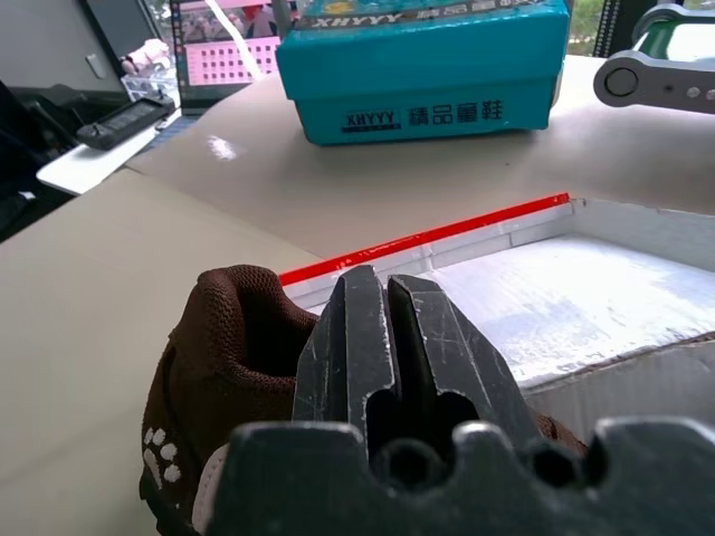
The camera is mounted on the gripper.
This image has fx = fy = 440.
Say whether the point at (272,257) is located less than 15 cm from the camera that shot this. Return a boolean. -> false
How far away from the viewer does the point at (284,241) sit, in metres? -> 0.287 m
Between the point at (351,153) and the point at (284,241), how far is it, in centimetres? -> 11.9 cm
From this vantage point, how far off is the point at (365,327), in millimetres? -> 72 mm
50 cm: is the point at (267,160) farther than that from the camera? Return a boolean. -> false
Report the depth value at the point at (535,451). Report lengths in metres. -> 0.061 m
